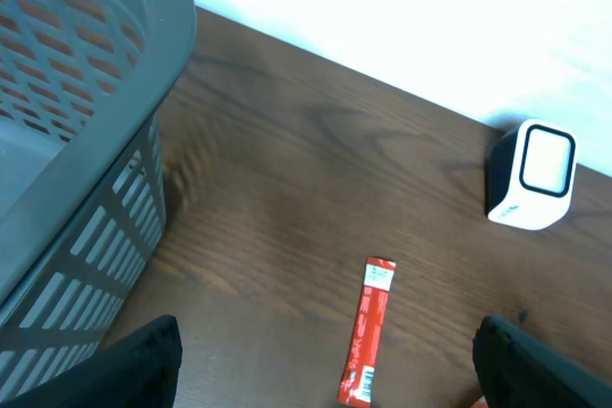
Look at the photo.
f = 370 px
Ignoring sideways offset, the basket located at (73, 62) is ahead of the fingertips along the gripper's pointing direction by 19.4 centimeters.
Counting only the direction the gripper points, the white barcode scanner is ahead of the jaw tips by 36.0 centimeters.
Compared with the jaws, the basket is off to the left.
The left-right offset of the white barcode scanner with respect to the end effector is 25.3 centimeters right.
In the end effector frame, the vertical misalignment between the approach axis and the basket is 4.9 centimeters up.
